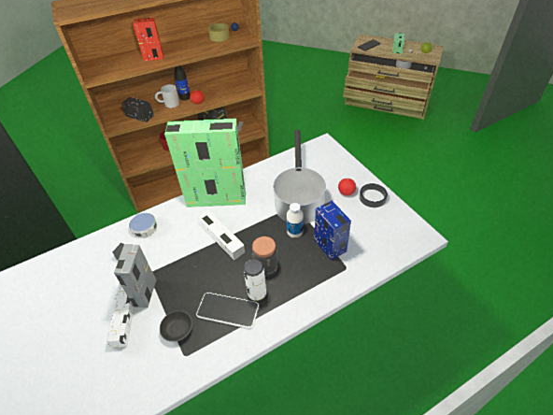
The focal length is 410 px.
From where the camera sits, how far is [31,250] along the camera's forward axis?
1.91 meters

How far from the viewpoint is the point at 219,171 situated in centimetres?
127.8

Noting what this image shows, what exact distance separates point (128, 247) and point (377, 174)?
180.5 cm

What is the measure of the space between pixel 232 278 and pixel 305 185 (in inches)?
16.68

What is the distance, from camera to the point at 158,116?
2.07 metres

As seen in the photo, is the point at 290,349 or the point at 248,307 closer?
the point at 248,307

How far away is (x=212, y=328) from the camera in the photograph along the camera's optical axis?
1.10 metres

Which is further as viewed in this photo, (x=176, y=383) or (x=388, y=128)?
(x=388, y=128)

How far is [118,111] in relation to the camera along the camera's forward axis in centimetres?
210.8

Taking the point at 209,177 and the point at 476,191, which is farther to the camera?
the point at 476,191

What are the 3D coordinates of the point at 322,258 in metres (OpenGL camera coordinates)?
(0.139, -0.153, -1.241)

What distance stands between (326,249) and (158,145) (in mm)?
1471

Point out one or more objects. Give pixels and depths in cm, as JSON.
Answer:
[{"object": "box", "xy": [207, 162], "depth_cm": 124.8}, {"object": "pot", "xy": [299, 188], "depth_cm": 143.3}]

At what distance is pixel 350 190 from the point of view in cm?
137.0

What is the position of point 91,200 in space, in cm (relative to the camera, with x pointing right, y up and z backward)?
(-112.2, 4.2, -248.1)

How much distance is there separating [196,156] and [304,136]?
1.67m

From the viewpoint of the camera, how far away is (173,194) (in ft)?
8.09

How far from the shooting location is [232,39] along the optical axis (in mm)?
1998
